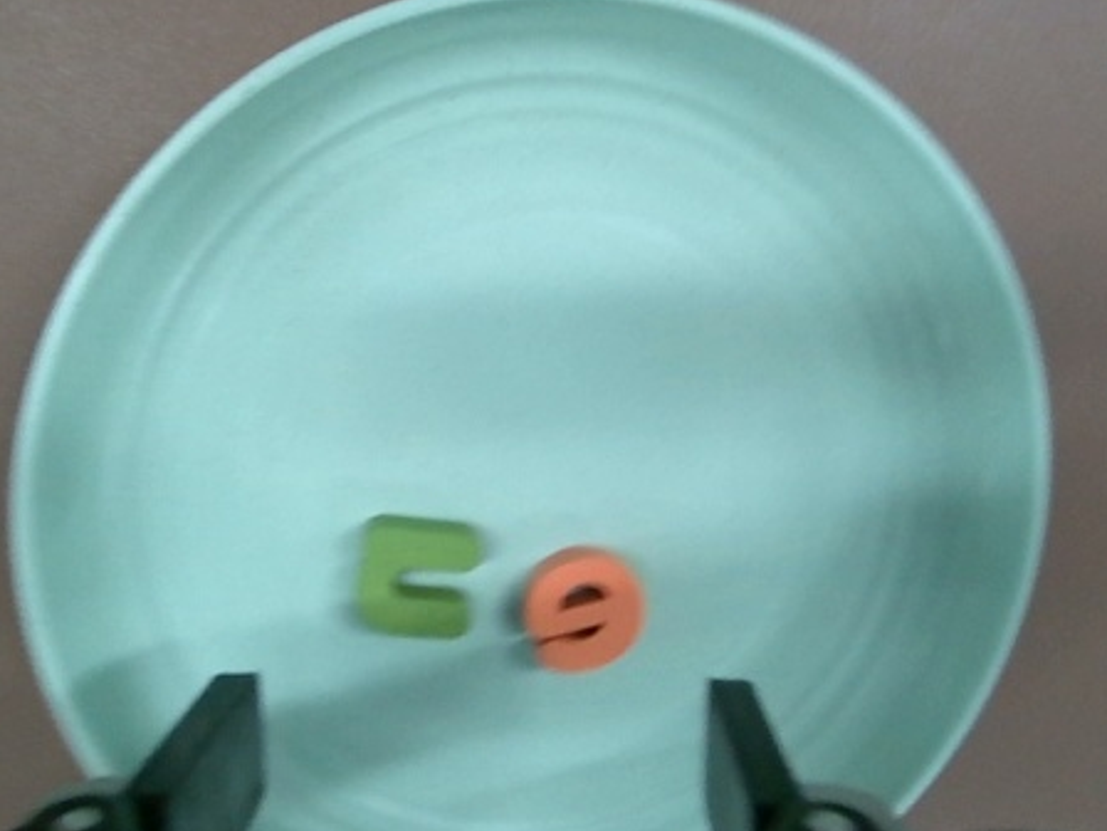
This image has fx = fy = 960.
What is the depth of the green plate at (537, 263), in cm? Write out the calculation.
Real size ≈ 19.6 cm
Edge pixels: (13, 469), (1046, 469)
Size in pixels = 1046 - 13 = 1033 px
Depth = focal length * real size / size in pixels = 960 * 19.6 / 1033 = 18.2 cm
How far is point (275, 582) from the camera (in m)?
0.19
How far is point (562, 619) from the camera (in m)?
0.20
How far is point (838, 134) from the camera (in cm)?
18.5
